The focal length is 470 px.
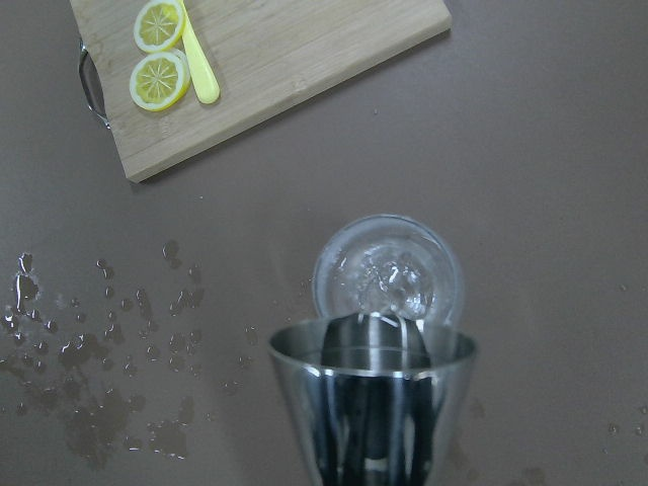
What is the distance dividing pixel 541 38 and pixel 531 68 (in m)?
0.03

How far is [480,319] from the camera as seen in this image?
0.38 metres

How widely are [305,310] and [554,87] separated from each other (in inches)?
11.09

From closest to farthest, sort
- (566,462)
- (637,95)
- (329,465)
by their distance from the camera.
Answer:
(329,465), (566,462), (637,95)

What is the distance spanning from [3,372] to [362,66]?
45.4 centimetres

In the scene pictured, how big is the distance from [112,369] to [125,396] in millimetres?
28

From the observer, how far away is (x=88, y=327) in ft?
1.48

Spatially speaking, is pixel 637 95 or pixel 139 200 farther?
pixel 139 200

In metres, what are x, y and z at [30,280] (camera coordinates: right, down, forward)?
(-0.294, 0.035, 0.471)

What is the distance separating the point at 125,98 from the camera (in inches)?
18.06

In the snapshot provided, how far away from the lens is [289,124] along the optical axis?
438 millimetres

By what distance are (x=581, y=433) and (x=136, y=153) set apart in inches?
17.56

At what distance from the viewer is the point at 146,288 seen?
1.454ft

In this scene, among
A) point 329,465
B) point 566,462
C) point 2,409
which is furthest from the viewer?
point 2,409

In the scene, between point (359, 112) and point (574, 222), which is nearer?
point (574, 222)

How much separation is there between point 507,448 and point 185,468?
0.881 ft

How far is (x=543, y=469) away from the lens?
0.35 m

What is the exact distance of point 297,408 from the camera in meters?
0.26

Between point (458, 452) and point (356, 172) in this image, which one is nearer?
point (458, 452)

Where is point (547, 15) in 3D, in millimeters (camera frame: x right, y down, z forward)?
(191, -198, 403)

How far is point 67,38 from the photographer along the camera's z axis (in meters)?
0.51

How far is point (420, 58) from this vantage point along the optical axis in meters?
0.42

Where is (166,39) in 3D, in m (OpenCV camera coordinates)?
(-0.151, -0.197, 0.449)
